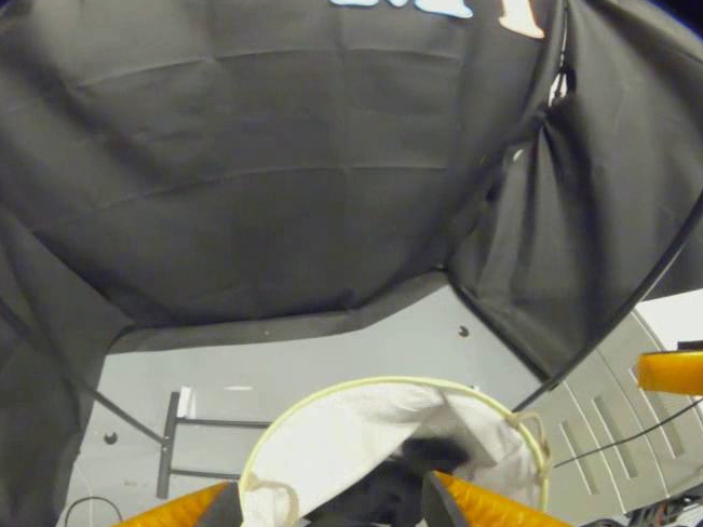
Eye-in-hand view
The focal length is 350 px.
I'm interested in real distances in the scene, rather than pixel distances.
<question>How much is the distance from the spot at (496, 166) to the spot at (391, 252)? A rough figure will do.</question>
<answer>0.38 m</answer>
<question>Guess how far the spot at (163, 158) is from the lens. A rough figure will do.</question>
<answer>0.55 m</answer>
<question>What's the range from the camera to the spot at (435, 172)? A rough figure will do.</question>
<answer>0.76 m</answer>
